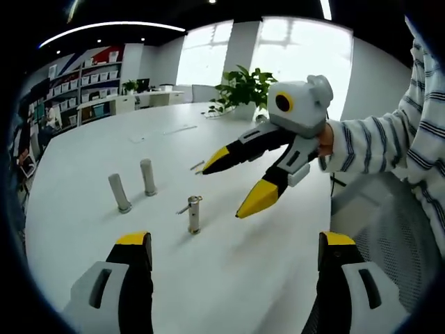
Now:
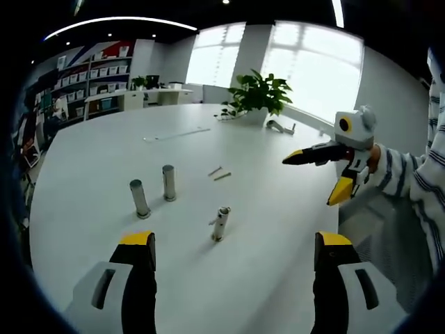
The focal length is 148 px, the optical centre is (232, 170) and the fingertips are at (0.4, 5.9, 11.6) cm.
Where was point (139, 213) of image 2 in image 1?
[120, 208]
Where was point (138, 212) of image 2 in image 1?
[119, 207]
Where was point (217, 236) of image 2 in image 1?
[193, 229]
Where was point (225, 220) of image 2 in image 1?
[197, 210]
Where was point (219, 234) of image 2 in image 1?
[195, 226]
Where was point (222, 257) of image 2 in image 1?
[200, 249]
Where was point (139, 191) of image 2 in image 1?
[118, 186]
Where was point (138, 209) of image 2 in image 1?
[119, 204]
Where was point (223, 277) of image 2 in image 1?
[200, 271]
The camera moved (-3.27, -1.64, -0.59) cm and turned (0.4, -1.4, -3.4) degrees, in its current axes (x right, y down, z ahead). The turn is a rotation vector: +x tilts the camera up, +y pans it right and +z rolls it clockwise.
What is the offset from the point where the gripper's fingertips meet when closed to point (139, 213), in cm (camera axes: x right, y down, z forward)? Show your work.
Same point in image 1: (120, 208)
Lens distortion: too large to triangulate
Estimated depth ≈ 19.6 cm
Right of the camera ≈ -15.0 cm
Down from the camera ≈ 6.9 cm
From the fingertips = (right, down, depth) − fingertips = (-15.0, 6.9, 19.6) − (0.4, 5.9, 11.6) = (-15.4, 1.0, 8.0) cm
If I closed now, would that point be between the fingertips? no
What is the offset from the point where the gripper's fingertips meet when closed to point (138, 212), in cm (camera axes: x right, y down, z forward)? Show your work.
Same point in image 1: (119, 207)
Lens distortion: too large to triangulate
Estimated depth ≈ 19.7 cm
Right of the camera ≈ -15.3 cm
Down from the camera ≈ 6.8 cm
From the fingertips = (right, down, depth) − fingertips = (-15.3, 6.8, 19.7) − (0.4, 5.9, 11.6) = (-15.7, 0.9, 8.1) cm
If I closed now, would that point be between the fingertips? no
